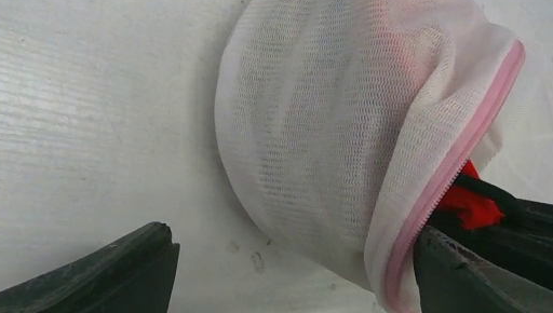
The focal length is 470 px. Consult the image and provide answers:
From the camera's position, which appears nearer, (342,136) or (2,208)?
(342,136)

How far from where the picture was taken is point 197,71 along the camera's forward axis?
0.232 metres

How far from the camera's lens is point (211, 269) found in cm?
22.9

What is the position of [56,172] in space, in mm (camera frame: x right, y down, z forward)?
(-90, 7, 198)

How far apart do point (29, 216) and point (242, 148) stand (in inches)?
3.51

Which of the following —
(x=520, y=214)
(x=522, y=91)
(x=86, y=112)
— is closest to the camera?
(x=520, y=214)

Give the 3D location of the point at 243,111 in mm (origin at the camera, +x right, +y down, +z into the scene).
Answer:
(-13, -18, 193)

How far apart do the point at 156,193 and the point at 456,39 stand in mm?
143

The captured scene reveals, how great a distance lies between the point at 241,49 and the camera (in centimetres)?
19.9

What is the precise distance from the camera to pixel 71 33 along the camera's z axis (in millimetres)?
205

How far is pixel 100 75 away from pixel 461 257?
0.169 m

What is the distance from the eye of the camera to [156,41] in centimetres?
22.3

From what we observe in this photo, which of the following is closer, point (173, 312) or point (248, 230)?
point (173, 312)

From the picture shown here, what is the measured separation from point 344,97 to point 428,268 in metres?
0.066

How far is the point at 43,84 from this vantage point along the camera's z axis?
0.198m

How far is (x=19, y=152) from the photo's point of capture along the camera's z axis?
19.2 cm

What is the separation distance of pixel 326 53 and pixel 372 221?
0.064 metres

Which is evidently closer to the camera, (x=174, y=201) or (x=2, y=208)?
(x=2, y=208)

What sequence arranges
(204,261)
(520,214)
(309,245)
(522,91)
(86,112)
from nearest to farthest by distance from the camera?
1. (520,214)
2. (309,245)
3. (86,112)
4. (204,261)
5. (522,91)

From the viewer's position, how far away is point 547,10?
1.326 feet

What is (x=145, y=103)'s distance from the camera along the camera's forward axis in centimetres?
21.9

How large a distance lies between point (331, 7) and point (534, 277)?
0.117 metres

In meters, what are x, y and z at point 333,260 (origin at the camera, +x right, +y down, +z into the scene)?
(0.022, 0.040, 0.177)
